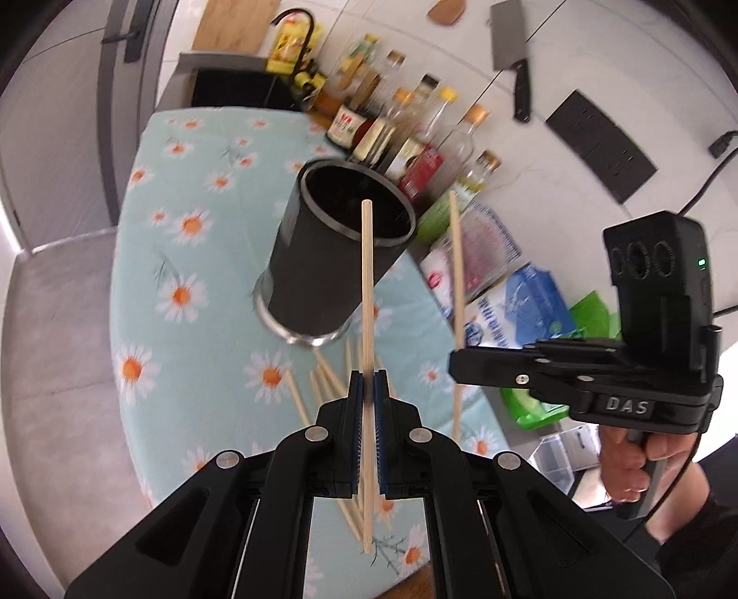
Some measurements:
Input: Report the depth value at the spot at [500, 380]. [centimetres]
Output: About 13.2 centimetres.
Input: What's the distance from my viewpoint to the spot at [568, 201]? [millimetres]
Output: Roughly 326 millimetres from the viewpoint.
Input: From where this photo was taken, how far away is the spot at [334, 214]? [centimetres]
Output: 26.9 centimetres, roughly.
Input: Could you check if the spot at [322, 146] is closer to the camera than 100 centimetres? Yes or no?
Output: yes
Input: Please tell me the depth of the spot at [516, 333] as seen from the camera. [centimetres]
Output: Looks like 36.8 centimetres.
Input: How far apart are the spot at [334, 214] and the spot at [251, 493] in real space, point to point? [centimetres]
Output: It comes to 25.3 centimetres.
